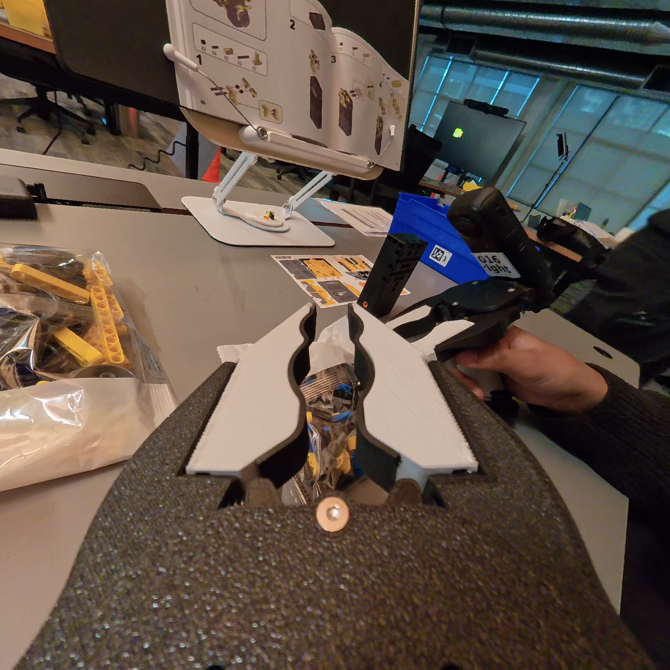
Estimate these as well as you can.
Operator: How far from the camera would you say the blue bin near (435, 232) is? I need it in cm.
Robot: 57.6 cm
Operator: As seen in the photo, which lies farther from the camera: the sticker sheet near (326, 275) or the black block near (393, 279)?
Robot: The sticker sheet
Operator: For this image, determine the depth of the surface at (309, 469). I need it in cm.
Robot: 17.2 cm
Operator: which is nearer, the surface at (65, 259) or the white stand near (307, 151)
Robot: The surface at (65, 259)
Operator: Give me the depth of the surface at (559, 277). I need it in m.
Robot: 1.576 m
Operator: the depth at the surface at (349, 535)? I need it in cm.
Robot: 5.0 cm
